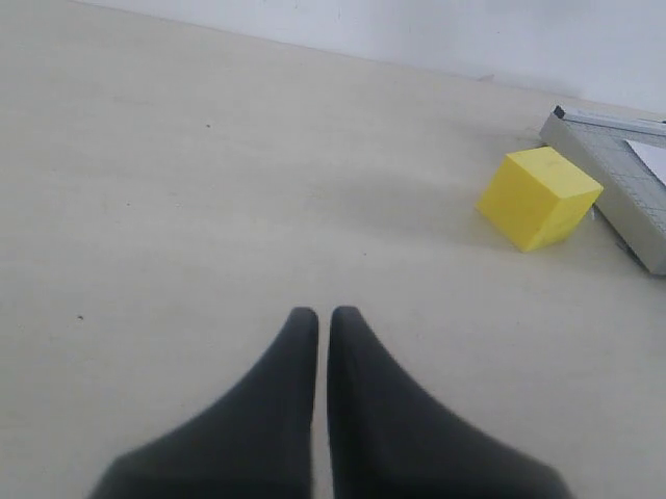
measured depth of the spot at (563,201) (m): 0.394
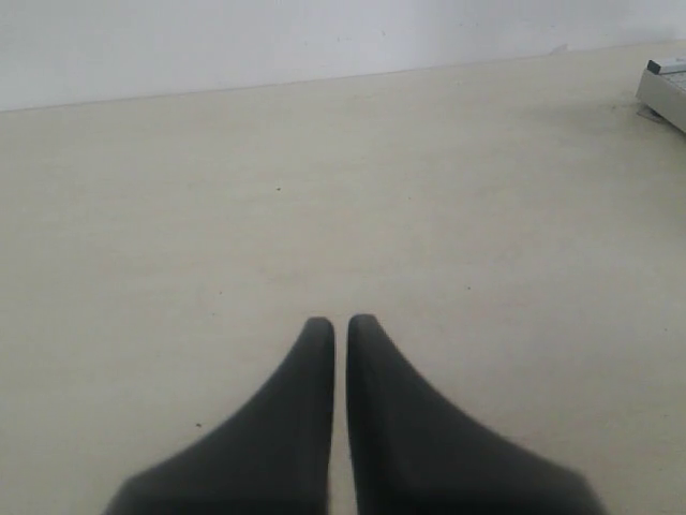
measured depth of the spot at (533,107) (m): 0.552
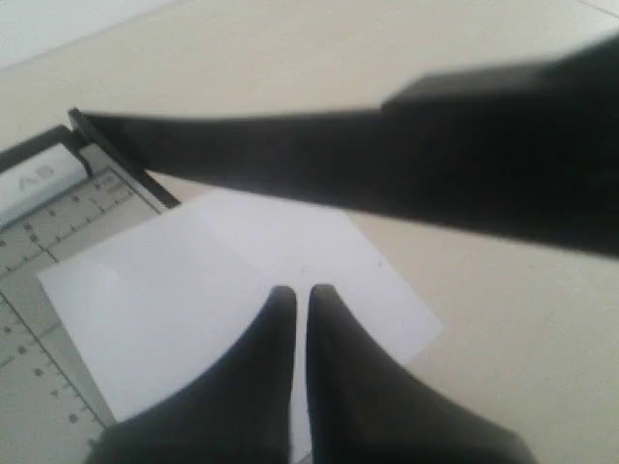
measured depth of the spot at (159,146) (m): 0.178
